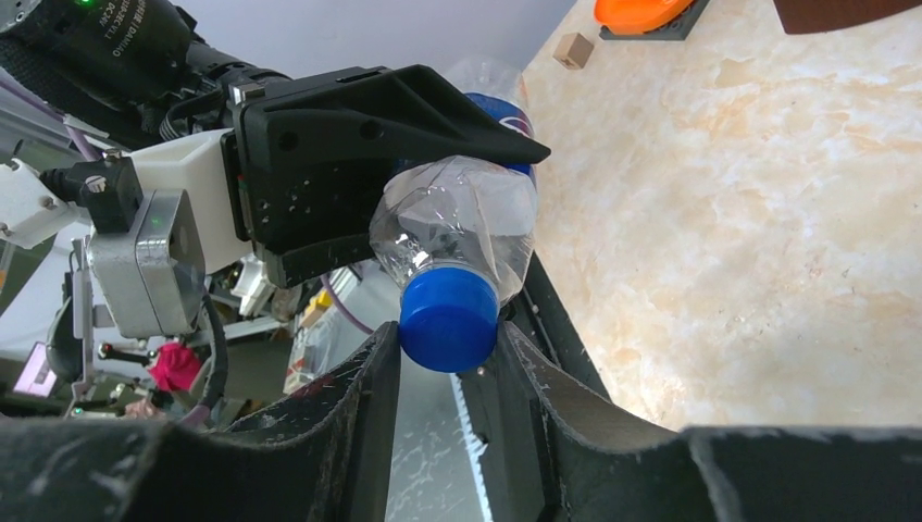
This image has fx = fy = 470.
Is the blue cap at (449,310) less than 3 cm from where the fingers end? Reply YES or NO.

YES

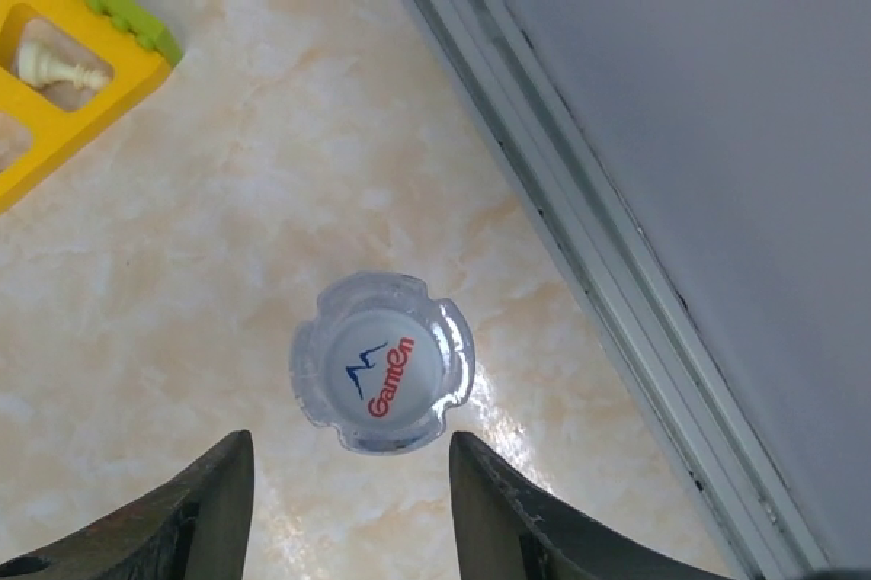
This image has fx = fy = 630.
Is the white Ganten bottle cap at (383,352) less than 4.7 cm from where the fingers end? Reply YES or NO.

YES

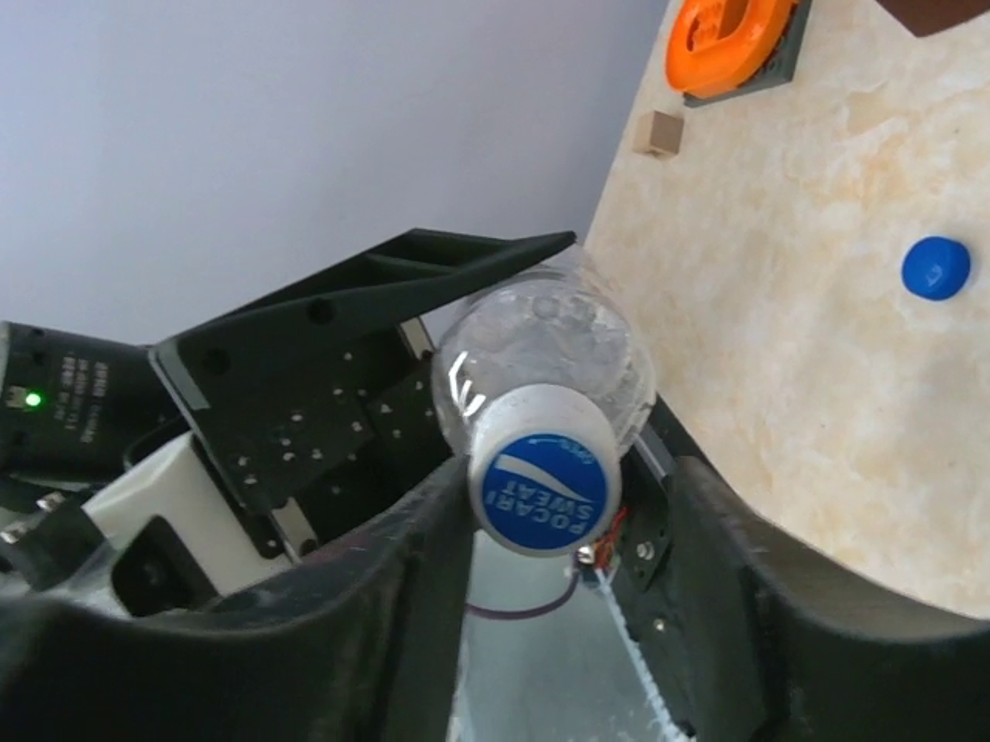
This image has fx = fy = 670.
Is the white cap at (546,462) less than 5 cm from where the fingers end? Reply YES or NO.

YES

